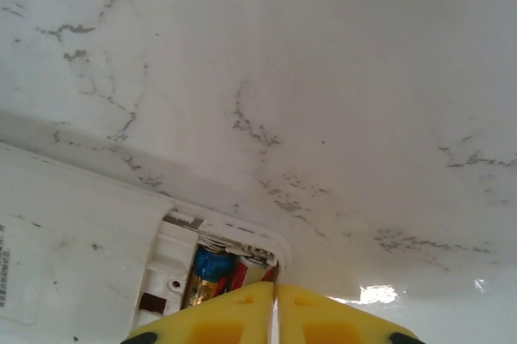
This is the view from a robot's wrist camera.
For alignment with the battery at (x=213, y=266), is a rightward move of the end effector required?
No

